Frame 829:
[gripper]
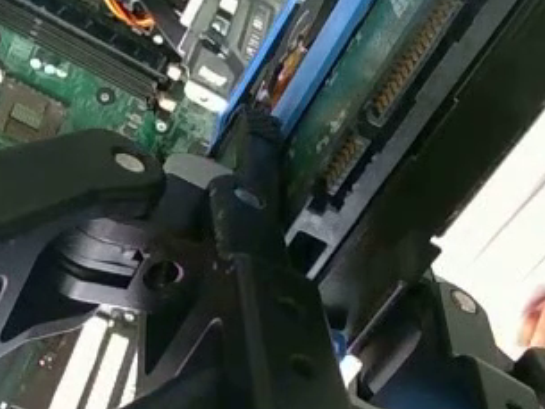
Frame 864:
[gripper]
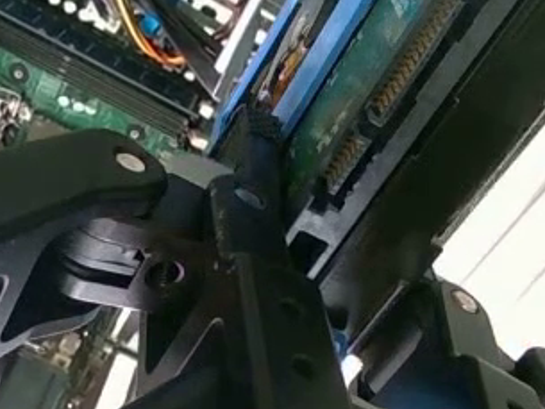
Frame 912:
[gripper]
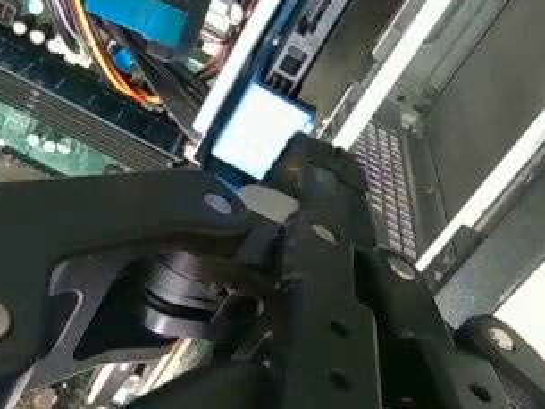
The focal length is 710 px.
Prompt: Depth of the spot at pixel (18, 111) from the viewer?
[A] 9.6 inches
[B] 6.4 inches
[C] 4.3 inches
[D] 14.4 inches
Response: D

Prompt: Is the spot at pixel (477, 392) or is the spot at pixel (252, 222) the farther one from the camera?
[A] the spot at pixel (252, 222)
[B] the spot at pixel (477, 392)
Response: A

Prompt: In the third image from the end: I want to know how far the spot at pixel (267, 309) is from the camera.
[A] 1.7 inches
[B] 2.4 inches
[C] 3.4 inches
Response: C

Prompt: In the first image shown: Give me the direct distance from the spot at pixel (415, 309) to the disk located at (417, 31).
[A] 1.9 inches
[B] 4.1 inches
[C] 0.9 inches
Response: A

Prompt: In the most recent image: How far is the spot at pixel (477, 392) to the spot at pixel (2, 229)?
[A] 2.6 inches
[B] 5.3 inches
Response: A

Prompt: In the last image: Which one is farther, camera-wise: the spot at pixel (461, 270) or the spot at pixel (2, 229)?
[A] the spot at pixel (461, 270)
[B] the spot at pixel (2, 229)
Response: A

